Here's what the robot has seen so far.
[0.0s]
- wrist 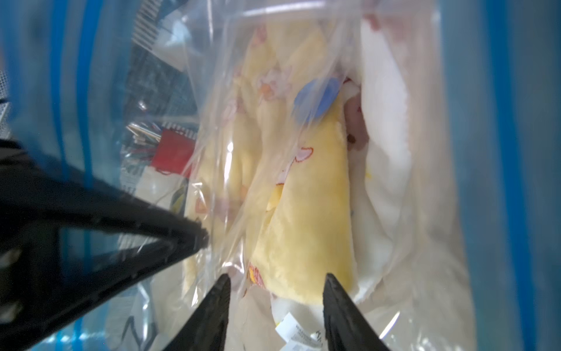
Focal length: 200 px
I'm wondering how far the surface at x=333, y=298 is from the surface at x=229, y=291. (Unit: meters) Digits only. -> 0.046
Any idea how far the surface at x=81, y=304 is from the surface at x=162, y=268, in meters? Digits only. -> 0.033
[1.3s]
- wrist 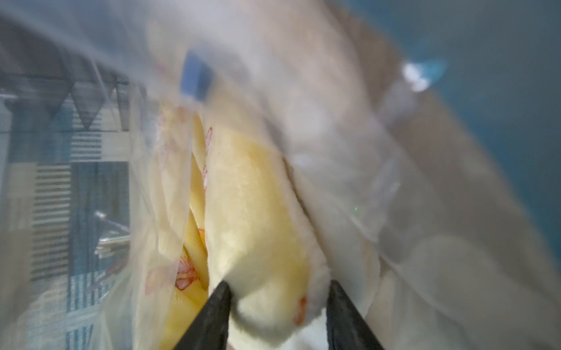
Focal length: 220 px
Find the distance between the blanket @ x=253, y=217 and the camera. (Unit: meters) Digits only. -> 0.090
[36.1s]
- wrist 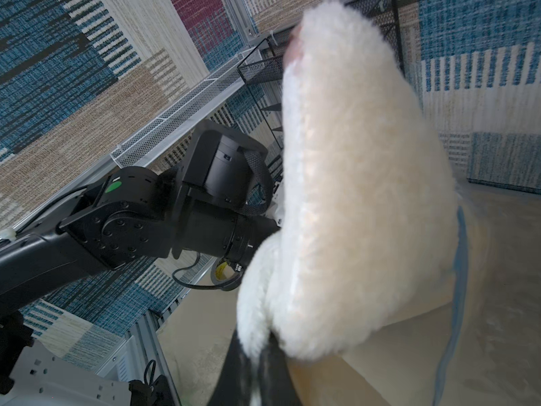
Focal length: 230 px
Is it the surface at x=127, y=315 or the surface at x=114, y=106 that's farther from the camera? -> surface at x=127, y=315
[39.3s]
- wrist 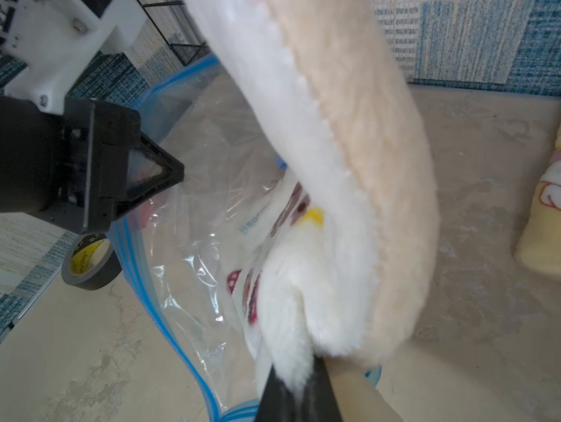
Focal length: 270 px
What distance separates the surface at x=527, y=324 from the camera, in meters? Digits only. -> 0.235
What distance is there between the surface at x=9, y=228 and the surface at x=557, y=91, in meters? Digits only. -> 0.909
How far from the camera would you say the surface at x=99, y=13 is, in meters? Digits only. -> 0.164
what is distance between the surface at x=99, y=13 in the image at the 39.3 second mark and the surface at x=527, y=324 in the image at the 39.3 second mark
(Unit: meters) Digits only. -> 0.404
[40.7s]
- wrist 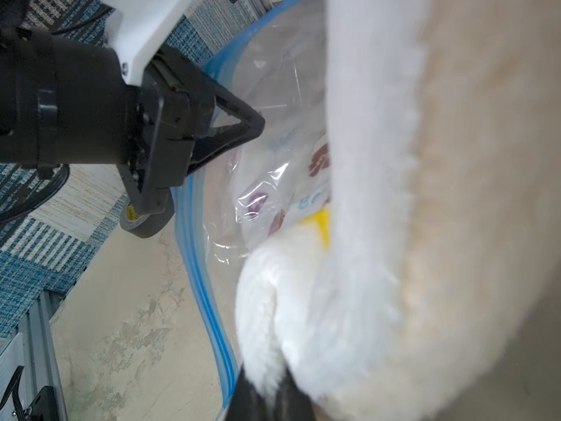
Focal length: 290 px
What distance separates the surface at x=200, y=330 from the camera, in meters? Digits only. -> 0.328
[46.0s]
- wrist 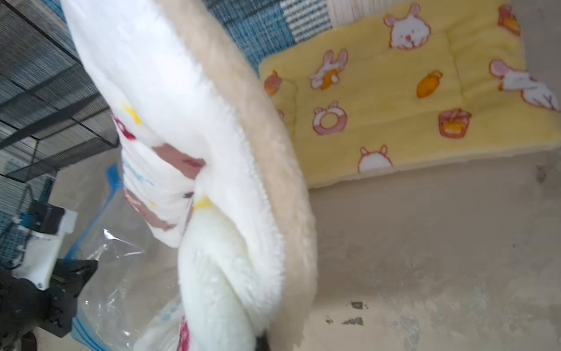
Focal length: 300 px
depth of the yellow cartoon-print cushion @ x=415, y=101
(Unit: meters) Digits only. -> 0.428
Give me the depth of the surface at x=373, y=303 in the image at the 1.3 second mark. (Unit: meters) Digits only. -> 0.111
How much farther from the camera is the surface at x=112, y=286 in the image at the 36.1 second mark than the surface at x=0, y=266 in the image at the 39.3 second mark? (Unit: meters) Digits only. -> 0.096
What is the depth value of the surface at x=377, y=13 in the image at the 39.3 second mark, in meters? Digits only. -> 0.406
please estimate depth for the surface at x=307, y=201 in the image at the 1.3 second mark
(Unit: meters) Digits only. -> 0.098
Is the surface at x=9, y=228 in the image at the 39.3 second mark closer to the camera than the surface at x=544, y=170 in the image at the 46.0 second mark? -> No.
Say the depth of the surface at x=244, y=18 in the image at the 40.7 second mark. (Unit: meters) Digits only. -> 0.656
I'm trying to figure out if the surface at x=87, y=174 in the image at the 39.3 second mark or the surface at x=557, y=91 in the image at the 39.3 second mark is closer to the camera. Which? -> surface at x=87, y=174 in the image at the 39.3 second mark
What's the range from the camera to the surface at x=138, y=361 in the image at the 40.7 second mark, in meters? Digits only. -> 0.356
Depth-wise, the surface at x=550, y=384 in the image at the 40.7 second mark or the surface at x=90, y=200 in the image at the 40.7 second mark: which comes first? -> surface at x=550, y=384 in the image at the 40.7 second mark
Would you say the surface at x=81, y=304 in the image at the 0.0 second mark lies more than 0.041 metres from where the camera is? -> Yes.
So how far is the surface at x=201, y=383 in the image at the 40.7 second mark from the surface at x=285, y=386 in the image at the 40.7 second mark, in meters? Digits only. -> 0.272
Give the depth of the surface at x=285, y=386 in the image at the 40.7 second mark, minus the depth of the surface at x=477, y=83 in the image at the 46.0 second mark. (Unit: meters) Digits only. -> -0.334
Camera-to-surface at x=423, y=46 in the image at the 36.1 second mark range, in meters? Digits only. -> 0.436
